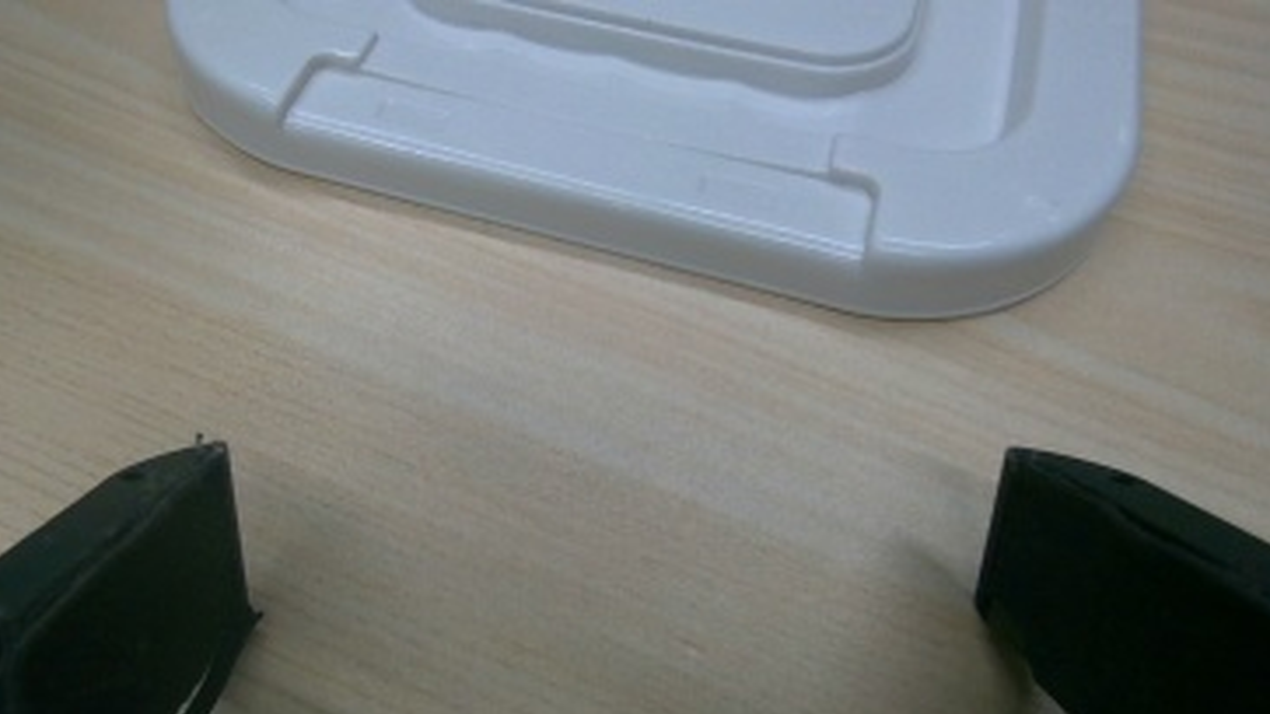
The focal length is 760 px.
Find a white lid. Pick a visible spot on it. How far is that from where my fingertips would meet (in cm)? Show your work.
Where the fingertips would meet: pixel (601, 463), depth ≈ 11.2 cm
White lid: pixel (676, 120), depth ≈ 12.7 cm
Forward = object depth − fingertip depth = 12.7 − 11.2 = 1.5 cm
Right of the fingertips ≈ 1.4 cm
Down from the fingertips ≈ -5.7 cm
Straight-line distance = √(forward² + right² + down²) = √(1.5² + 1.4² + (-5.7)²) = 6.1 cm
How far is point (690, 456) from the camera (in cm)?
10.6
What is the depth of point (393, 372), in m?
0.113
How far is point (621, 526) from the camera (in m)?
0.101
